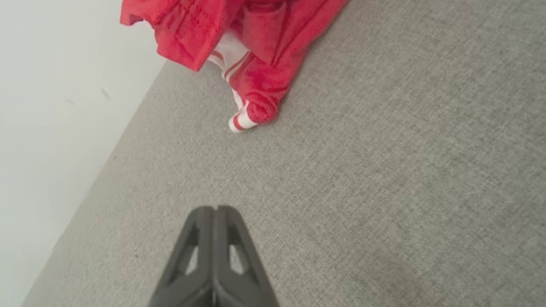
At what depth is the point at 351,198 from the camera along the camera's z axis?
9.89 inches

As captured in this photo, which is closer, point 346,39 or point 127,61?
point 346,39

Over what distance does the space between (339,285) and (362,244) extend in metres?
0.025

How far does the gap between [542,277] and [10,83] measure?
543 millimetres

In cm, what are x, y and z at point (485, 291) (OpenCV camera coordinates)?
(8.6, 5.7, 17.8)

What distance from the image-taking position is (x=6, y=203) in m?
0.542

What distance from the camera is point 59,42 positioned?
499mm

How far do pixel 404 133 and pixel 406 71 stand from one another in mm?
42

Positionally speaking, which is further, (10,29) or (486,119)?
(10,29)

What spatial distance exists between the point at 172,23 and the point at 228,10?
37mm

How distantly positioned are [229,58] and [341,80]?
0.278ft

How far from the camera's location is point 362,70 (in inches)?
11.51

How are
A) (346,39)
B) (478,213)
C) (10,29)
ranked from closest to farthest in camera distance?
1. (478,213)
2. (346,39)
3. (10,29)

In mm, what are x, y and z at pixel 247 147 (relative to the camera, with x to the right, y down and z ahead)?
(-21, -4, 346)

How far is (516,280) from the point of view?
172 mm

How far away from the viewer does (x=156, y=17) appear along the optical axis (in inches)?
10.77

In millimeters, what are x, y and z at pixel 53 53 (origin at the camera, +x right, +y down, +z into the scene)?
(-259, -118, 503)

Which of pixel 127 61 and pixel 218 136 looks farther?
pixel 127 61

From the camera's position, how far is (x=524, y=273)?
172 millimetres

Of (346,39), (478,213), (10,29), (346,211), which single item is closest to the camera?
(478,213)

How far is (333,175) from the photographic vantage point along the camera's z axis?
0.886 ft

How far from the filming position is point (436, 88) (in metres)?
0.244

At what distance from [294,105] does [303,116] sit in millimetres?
18
